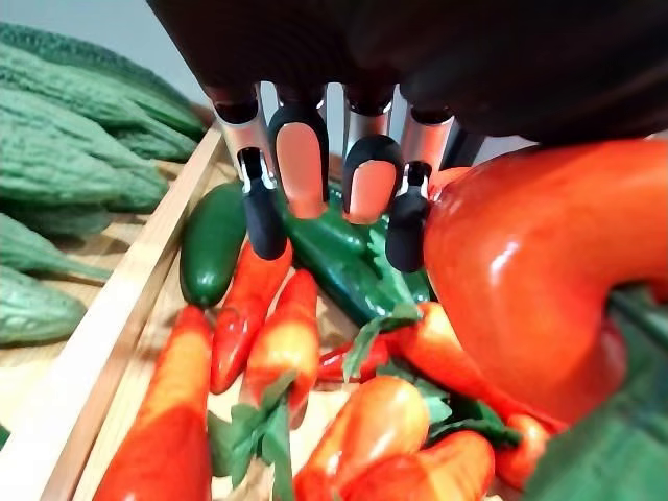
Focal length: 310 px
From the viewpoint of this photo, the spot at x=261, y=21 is 0.058 metres away.
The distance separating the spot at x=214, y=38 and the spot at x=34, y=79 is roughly 0.238 metres.
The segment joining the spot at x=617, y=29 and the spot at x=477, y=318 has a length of 0.049 metres.
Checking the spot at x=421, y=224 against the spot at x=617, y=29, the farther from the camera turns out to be the spot at x=421, y=224.
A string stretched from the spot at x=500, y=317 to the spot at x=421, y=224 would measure 0.047 metres.
